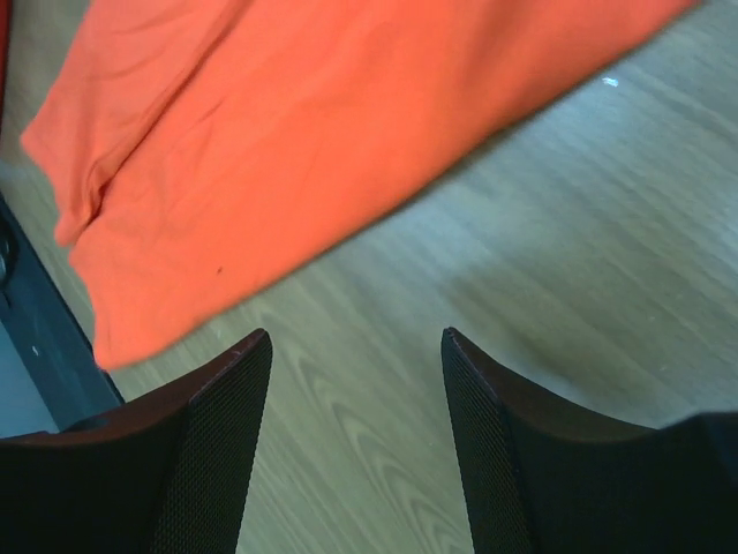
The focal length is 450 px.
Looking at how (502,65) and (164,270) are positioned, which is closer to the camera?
(502,65)

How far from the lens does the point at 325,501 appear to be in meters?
0.26

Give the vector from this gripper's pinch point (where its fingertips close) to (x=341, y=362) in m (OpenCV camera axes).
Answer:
(-0.009, 0.023, 0.082)

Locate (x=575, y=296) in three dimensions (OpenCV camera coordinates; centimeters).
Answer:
(7.4, 0.6, 16.3)

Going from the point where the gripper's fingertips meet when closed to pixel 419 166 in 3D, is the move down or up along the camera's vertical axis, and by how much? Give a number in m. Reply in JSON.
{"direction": "up", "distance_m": 0.066}

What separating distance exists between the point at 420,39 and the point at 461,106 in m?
0.03

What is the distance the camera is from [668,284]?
0.481 feet

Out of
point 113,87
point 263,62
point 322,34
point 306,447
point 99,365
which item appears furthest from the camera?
point 99,365

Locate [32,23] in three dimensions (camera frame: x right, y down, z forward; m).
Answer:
(-0.271, -0.204, 0.358)

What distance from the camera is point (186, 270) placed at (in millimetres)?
290

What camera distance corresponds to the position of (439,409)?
0.667 ft

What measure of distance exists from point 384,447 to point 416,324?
0.223 ft

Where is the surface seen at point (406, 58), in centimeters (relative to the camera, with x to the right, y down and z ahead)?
(1.4, -8.8, 18.0)

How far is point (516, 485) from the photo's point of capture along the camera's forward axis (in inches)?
2.83

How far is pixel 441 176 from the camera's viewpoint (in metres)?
0.18

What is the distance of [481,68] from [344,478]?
20.8 cm

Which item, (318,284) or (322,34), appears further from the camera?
(318,284)

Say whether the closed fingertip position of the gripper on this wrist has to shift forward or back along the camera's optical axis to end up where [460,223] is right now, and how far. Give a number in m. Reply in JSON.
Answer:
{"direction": "forward", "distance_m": 0.035}

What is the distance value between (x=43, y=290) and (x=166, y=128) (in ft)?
0.84

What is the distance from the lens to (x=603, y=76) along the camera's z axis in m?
0.15

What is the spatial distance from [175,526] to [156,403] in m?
0.02

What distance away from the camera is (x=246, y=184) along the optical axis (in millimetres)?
245

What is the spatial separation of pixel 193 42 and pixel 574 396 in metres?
0.26

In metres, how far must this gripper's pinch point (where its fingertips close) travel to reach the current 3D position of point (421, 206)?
0.07

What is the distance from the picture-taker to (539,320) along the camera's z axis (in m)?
0.17

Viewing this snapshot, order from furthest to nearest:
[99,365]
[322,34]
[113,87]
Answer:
1. [99,365]
2. [113,87]
3. [322,34]

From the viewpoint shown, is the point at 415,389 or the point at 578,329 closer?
the point at 578,329
